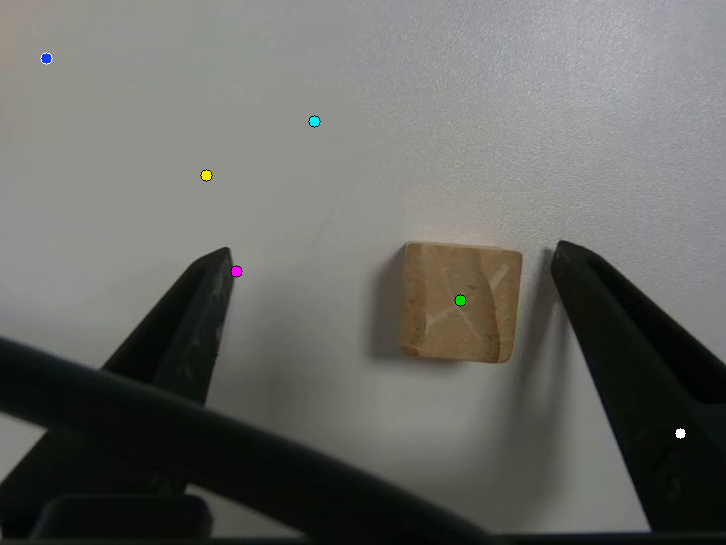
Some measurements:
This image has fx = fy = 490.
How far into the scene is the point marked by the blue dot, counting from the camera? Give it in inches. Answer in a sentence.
The distance from the camera to the point marked by the blue dot comes out to 5.2 in.
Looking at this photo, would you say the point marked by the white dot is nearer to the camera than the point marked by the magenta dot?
Yes
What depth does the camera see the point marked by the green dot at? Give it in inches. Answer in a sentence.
From the viewpoint of this photo, the point marked by the green dot is 4.3 in away.
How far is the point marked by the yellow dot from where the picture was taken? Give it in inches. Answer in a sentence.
The range from the camera to the point marked by the yellow dot is 5.2 in.
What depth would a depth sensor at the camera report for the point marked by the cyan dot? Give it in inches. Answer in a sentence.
The camera sees the point marked by the cyan dot at a depth of 5.0 in.
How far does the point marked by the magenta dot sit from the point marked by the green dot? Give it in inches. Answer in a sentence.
Measured in 3D, the distance from the point marked by the green dot to the point marked by the magenta dot is 2.5 in.
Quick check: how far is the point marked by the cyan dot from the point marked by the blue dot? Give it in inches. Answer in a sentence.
In the real scene, the point marked by the cyan dot and the point marked by the blue dot are separated by 3.1 in, point to point.
